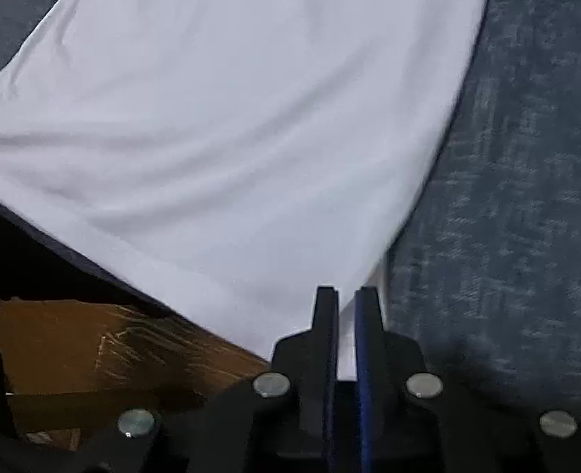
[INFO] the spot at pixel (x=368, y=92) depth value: 0.243 metres
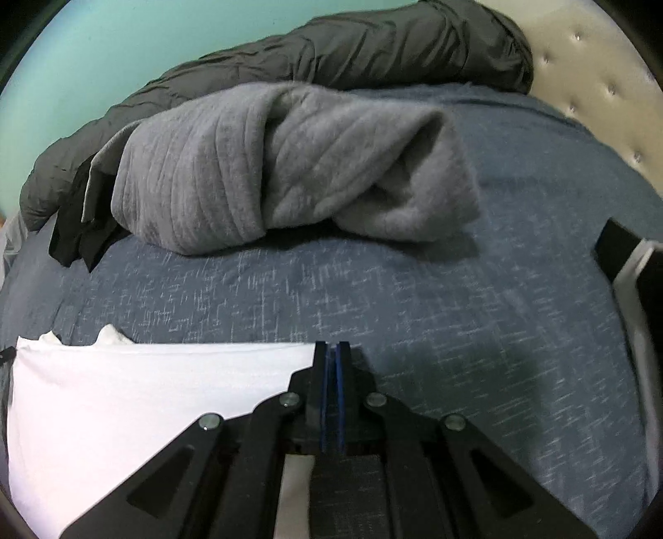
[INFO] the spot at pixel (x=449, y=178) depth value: 0.109 metres
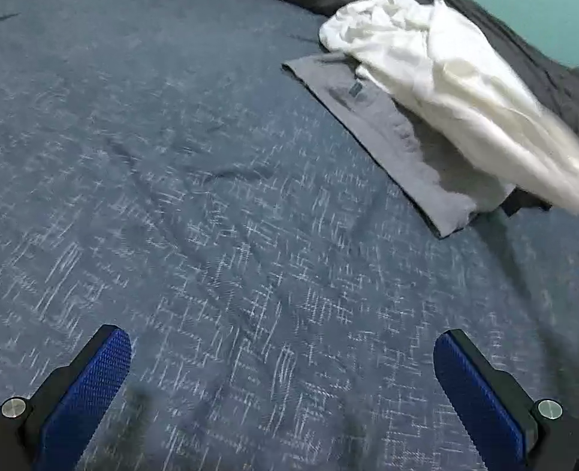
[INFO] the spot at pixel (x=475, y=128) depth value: 0.340 metres
